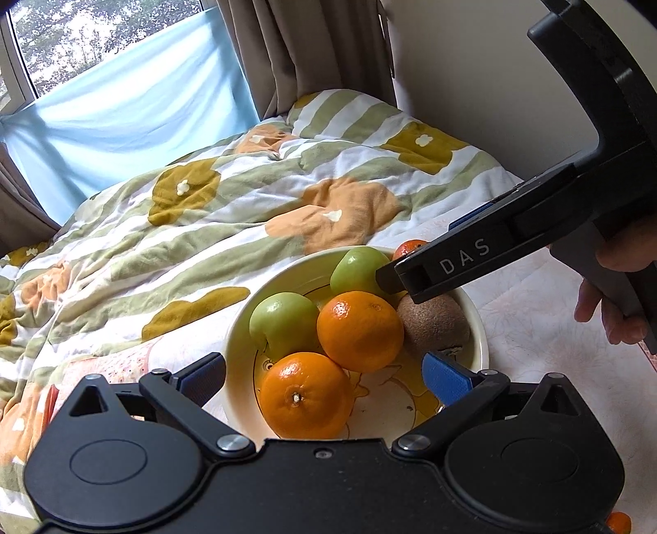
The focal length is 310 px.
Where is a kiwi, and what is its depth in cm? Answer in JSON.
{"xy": [436, 325], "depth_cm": 20.0}
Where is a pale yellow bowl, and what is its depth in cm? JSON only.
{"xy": [393, 399], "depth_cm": 21.1}
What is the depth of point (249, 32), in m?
0.78
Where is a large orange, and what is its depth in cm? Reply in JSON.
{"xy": [359, 329], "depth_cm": 19.6}
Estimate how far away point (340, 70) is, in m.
1.04
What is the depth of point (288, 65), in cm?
87.9
